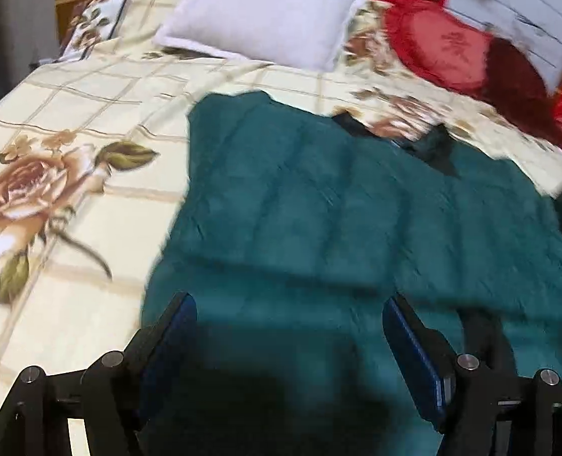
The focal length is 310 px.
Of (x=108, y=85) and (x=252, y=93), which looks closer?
(x=252, y=93)

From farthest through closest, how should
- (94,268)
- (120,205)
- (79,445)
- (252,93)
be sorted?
1. (252,93)
2. (120,205)
3. (94,268)
4. (79,445)

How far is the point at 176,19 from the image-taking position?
1.700 feet

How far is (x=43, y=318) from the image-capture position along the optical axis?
0.164 metres

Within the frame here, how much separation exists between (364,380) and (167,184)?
0.231m

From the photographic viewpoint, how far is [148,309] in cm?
16.7

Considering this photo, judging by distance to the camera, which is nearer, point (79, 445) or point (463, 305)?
point (79, 445)

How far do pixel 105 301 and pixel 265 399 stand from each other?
12.7 cm

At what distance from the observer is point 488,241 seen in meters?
0.205

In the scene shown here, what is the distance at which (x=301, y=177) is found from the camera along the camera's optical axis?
21.8 centimetres

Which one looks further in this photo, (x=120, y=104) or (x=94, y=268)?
(x=120, y=104)

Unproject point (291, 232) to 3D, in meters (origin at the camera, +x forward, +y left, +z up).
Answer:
(0.195, -0.006, -0.003)

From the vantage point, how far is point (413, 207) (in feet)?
0.706

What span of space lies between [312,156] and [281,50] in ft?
1.463

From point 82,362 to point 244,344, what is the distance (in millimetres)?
108

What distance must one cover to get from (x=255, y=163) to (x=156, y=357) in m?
0.166

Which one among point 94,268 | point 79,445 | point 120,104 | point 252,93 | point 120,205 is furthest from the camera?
point 120,104

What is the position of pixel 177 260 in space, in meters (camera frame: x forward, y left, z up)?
(0.189, 0.066, -0.021)

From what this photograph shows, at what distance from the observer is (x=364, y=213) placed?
20.7cm

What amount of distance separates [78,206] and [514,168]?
52.7cm

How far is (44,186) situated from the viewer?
0.249 metres

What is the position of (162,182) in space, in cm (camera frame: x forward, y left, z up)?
(27.5, 11.2, 4.3)

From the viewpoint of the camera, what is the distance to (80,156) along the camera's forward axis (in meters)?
0.287
